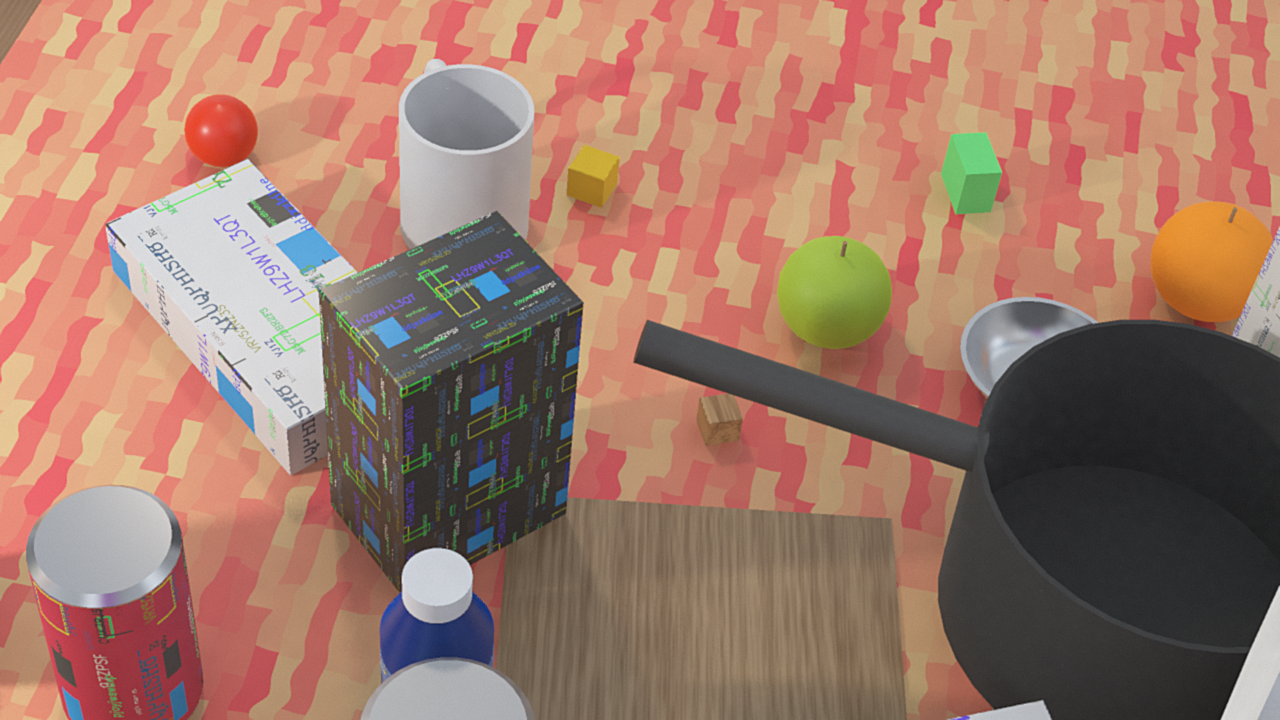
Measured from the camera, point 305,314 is one hundred nine centimetres away.
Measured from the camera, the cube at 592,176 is one hundred twenty centimetres away.
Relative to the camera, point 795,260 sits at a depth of one hundred thirteen centimetres.
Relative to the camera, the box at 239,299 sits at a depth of one hundred nine centimetres.
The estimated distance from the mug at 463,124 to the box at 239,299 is eighteen centimetres.
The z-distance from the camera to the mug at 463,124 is one hundred eighteen centimetres.
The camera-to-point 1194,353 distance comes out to one hundred three centimetres.
